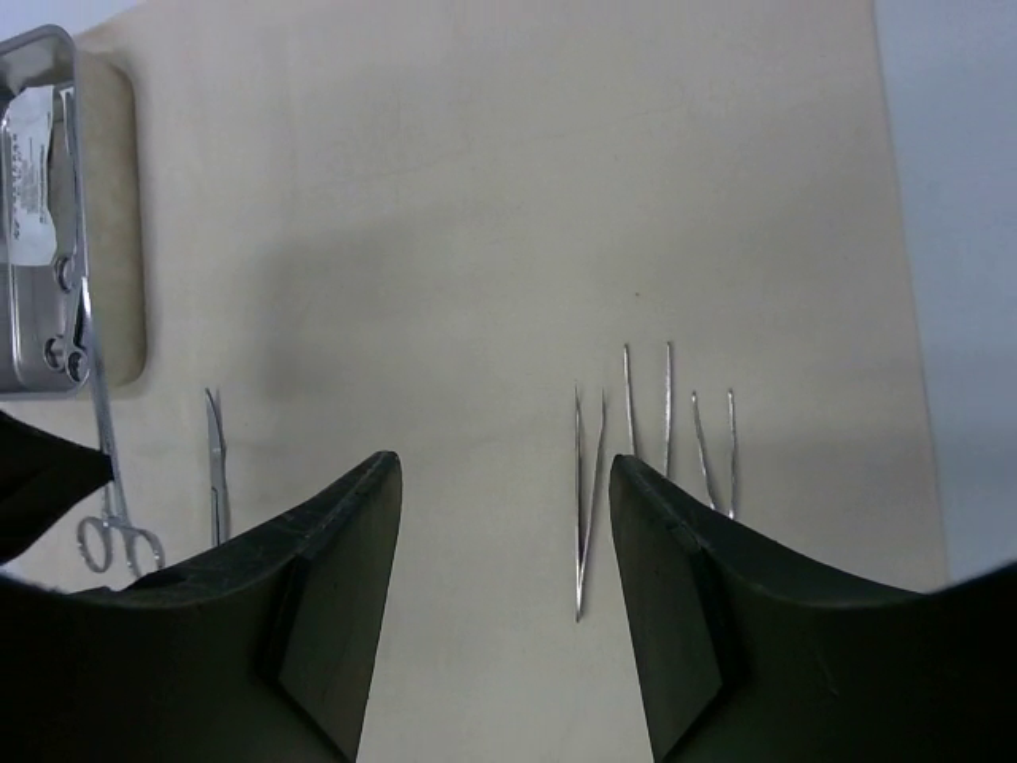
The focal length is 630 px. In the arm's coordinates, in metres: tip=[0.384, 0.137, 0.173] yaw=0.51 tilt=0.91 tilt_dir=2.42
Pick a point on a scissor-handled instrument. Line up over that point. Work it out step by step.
Scissor-handled instrument: pixel (213, 409)
Where the gripper would land: (633, 410)
Error right in the picture ~ -0.269 m
Error up in the picture ~ -0.008 m
Picture right, in the arm's axes = (cos(yaw), sin(yaw)) = (cos(0.51), sin(0.51)) = (0.873, 0.488)
Picture up, in the arm's axes = (-sin(yaw), cos(yaw)) = (-0.488, 0.873)
Move = error right * picture right + error up * picture up = -0.269 * (0.873, 0.488) + (-0.008) * (-0.488, 0.873) = (-0.231, -0.138) m
Target = tip + move = (0.384, 0.137) + (-0.231, -0.138) = (0.153, -0.001) m
Length of the move = sqrt((-0.231)**2 + (-0.138)**2) = 0.269 m
Lined up to begin with (within 0.02 m)? 0.269 >= 0.02, so no
